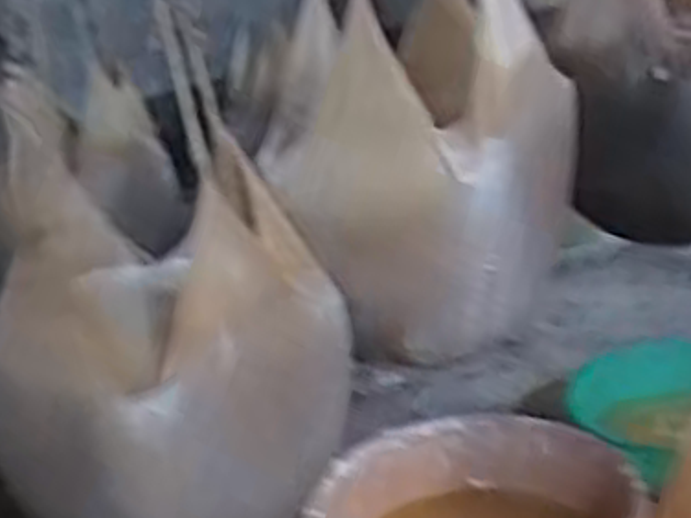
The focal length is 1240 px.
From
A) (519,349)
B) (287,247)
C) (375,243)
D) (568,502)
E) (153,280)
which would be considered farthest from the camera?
(519,349)

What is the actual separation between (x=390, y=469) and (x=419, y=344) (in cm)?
19.7

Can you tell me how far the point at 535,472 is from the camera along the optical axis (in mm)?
1797

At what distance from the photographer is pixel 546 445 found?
5.840 ft

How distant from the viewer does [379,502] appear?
1.84 metres

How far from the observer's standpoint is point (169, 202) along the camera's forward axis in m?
2.30

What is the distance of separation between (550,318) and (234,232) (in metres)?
0.83

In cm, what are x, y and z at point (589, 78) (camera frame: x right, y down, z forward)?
(33.1, -24.6, 169.7)

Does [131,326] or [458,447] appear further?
[458,447]

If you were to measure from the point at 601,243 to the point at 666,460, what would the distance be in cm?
31.7

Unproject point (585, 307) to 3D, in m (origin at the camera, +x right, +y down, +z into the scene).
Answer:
(0.374, 0.076, 1.943)

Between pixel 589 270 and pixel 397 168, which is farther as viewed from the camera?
pixel 589 270

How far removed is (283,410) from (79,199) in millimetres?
353

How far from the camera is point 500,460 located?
70.91 inches

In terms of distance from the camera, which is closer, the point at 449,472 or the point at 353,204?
the point at 353,204

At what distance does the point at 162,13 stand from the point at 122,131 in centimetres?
111.2

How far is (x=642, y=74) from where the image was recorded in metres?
1.61

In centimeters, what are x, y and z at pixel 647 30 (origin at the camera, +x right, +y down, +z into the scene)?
(38.6, -29.3, 160.1)

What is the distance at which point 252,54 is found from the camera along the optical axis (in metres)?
2.50

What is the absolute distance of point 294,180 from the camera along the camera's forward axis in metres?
1.57

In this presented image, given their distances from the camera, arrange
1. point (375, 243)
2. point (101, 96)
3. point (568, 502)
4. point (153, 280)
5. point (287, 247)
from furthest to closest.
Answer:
point (101, 96), point (568, 502), point (375, 243), point (153, 280), point (287, 247)

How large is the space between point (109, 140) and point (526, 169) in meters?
0.98

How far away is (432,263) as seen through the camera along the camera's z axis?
164.9 centimetres
